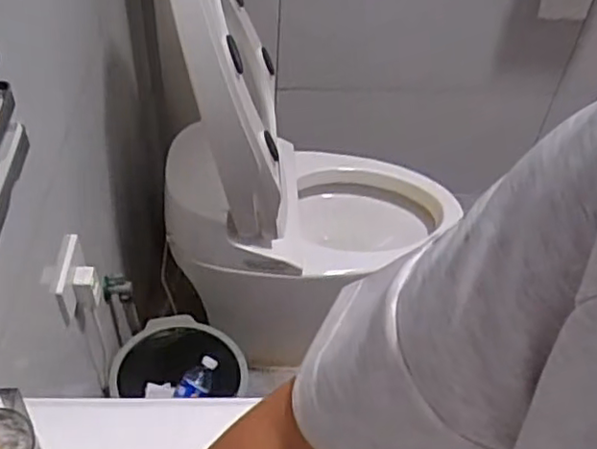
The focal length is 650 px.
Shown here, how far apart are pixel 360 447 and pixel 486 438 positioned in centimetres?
6.6

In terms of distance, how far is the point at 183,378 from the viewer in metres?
1.425

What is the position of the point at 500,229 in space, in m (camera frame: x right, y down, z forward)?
(0.077, 0.002, 0.247)

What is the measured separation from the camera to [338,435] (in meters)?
0.315

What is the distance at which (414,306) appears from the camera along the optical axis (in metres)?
0.285

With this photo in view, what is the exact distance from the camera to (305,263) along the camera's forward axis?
1374mm

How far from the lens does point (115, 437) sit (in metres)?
0.636

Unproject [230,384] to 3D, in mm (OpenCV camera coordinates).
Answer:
(-152, 359, 1444)

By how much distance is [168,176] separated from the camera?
1.333 m

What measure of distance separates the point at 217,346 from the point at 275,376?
14.70 inches

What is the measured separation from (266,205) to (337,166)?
504mm

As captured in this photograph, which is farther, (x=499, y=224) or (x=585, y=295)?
(x=499, y=224)

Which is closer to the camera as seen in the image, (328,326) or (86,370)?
(328,326)

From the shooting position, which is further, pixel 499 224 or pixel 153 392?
pixel 153 392

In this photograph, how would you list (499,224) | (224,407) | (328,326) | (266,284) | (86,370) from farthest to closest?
(86,370) > (266,284) > (224,407) > (328,326) > (499,224)

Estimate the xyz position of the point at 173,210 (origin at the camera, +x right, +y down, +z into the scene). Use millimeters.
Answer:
(-266, -30, 1371)

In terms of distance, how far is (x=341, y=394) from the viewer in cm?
31.2

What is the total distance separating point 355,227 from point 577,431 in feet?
5.081

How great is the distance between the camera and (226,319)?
162.7 centimetres

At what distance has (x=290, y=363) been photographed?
5.811 ft

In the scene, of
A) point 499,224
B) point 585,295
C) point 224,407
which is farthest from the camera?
point 224,407

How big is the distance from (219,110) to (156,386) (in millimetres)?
635

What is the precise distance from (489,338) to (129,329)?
48.30 inches
